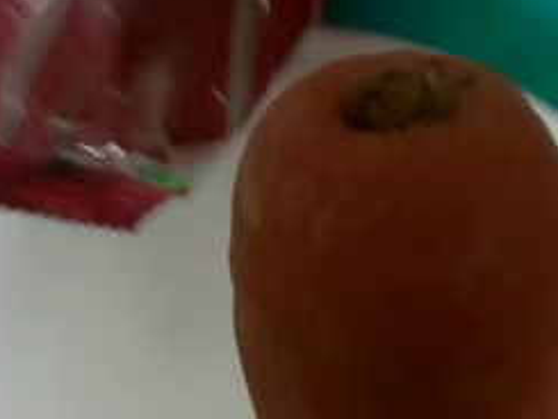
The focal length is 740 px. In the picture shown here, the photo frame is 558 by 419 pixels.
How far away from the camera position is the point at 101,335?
174 millimetres

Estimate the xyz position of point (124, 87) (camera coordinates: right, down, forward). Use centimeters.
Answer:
(-2.0, -1.6, 10.4)

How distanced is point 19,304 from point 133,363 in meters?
0.027

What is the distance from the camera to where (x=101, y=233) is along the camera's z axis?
16.2 centimetres

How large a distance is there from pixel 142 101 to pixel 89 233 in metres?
0.064

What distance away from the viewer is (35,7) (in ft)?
0.318

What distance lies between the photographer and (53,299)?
17.0cm

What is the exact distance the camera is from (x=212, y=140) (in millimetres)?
110

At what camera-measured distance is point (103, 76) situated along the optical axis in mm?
103

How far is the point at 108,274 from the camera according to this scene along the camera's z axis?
0.167 metres

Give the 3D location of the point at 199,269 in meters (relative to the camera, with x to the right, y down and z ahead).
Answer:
(-0.016, 0.013, 0.164)

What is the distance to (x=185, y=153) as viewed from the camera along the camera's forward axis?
0.365 ft

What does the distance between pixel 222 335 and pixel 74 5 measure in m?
0.091

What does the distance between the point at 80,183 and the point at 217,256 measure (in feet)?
0.158

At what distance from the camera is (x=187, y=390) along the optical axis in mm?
178

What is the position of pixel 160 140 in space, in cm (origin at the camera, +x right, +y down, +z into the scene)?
(-1.6, -1.0, 10.9)
